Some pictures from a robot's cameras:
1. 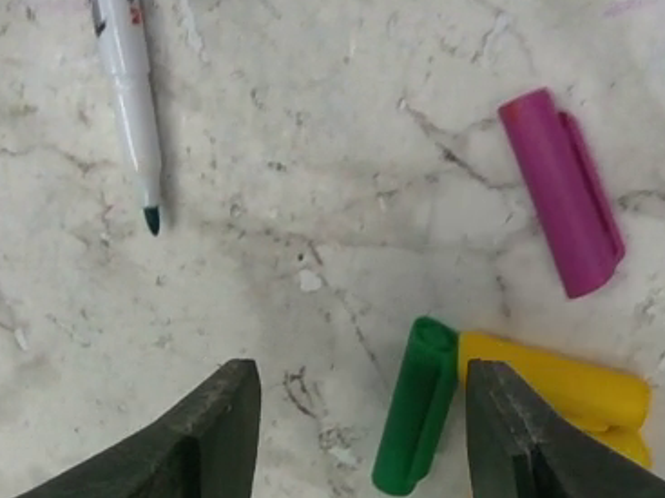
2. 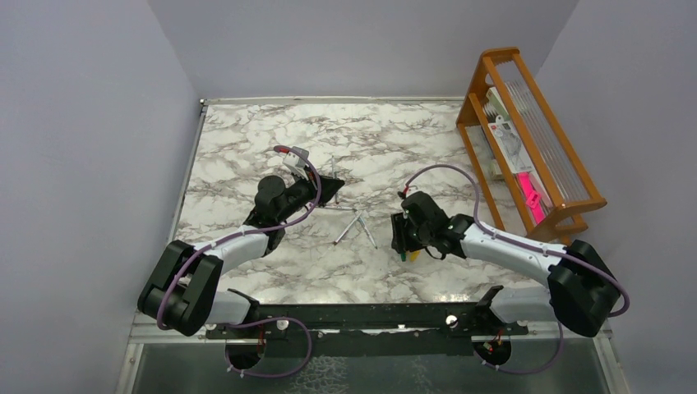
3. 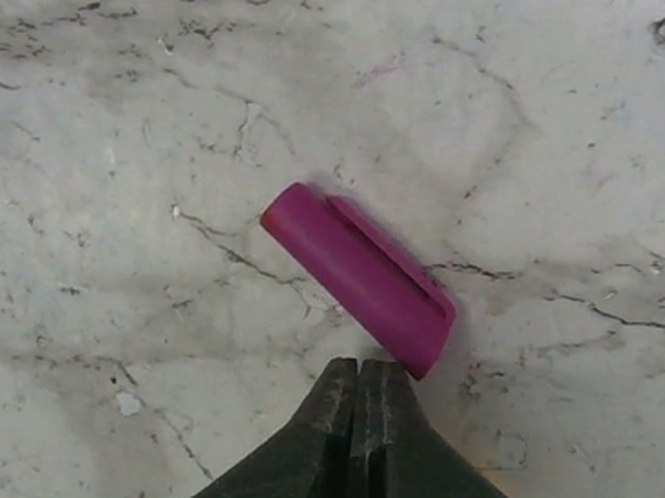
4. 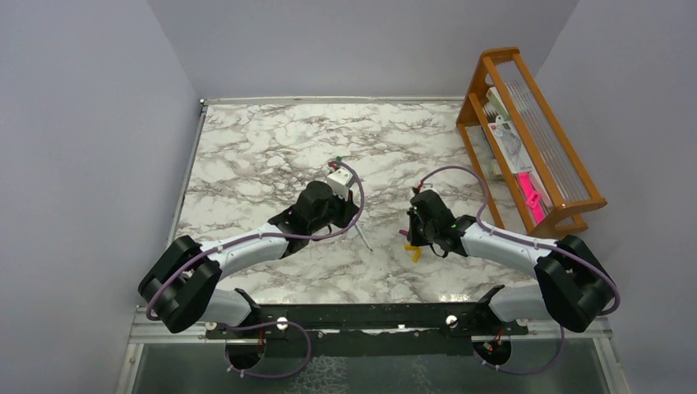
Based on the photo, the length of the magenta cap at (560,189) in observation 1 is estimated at 4 cm.
